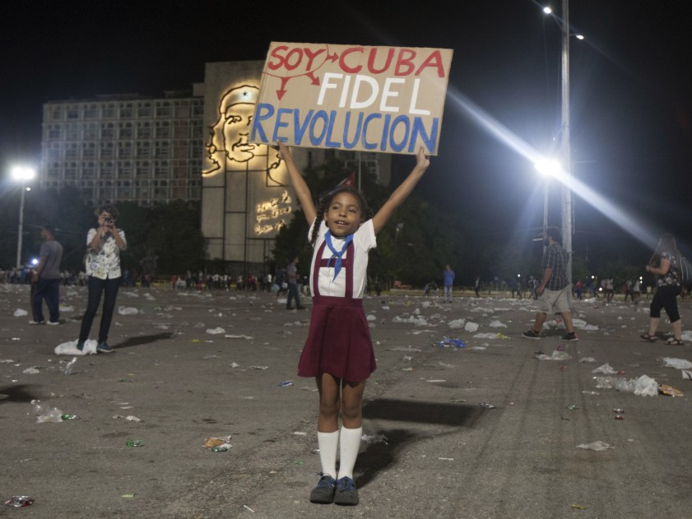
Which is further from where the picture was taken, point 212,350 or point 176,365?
point 212,350

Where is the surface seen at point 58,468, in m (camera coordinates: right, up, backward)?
(-1.47, -1.07, -4.10)

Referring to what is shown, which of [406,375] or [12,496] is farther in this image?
[406,375]

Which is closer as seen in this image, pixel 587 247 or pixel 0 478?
pixel 0 478

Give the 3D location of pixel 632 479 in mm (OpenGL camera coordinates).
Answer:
(1445, -1113, -4098)

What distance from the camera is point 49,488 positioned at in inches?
146

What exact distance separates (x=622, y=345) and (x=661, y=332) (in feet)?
11.4

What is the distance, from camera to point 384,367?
861 centimetres

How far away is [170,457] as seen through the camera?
14.3ft

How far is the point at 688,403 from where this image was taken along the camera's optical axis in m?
6.61

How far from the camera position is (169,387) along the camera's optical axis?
6.92 m

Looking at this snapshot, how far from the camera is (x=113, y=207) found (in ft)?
31.6

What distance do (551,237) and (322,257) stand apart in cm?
962

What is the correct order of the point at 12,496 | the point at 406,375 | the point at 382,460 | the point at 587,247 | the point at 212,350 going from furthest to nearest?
the point at 587,247
the point at 212,350
the point at 406,375
the point at 382,460
the point at 12,496

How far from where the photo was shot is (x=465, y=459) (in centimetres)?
446

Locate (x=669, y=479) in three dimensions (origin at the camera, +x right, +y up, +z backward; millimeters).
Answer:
(1645, -1118, -4132)

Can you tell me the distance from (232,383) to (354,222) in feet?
12.3

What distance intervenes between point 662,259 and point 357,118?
8.47 m

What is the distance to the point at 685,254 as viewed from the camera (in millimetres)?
56991

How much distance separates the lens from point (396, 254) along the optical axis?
2307 inches

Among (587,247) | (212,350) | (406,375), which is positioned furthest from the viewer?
(587,247)

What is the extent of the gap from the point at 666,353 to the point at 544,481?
7.64 metres

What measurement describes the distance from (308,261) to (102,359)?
47.5 meters
